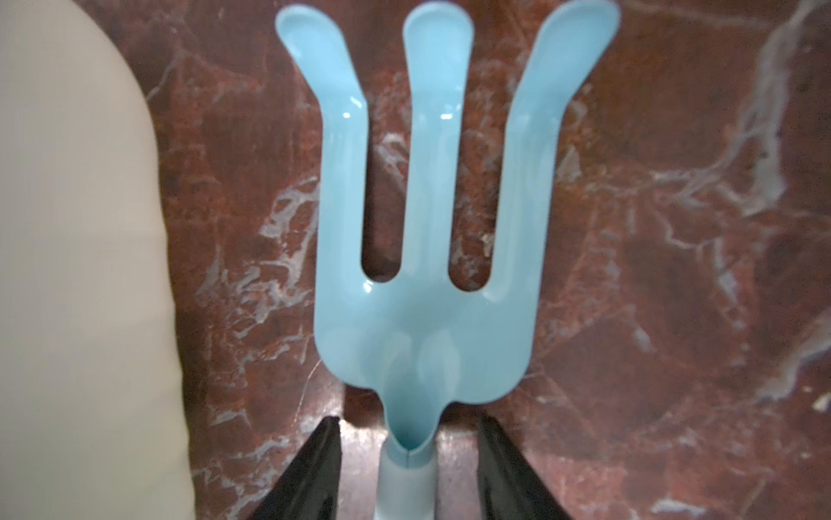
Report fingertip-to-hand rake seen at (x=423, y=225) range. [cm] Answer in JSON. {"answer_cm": 6}
